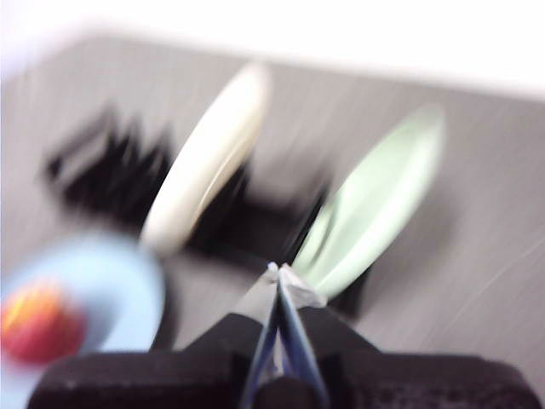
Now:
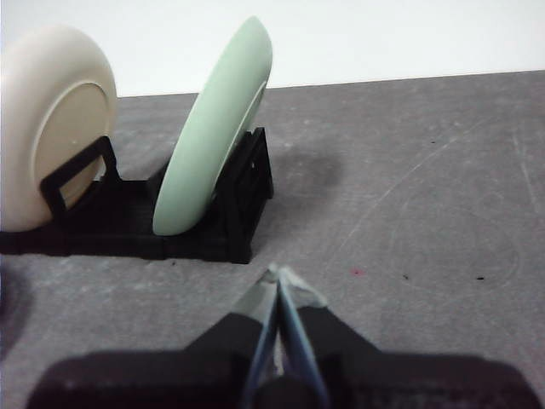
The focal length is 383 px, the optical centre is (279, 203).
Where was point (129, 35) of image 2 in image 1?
out of view
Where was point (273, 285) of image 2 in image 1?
on the gripper
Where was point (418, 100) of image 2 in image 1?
out of view
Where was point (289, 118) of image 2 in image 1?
hidden
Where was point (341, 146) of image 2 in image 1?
[462, 190]
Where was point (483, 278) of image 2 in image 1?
out of view
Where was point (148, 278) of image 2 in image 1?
hidden
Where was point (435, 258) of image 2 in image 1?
[531, 369]
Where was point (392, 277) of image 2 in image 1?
hidden
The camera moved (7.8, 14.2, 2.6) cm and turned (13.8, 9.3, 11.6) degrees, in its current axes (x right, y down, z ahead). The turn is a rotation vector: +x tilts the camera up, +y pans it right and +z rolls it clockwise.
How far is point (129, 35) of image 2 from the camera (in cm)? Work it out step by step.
Match in image 1: out of view, so can't triangulate
Depth by eye ≈ 74.5 cm
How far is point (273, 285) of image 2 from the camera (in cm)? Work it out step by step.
Match in image 1: it moves with the camera, so can't triangulate
Depth by eye ≈ 11.4 cm
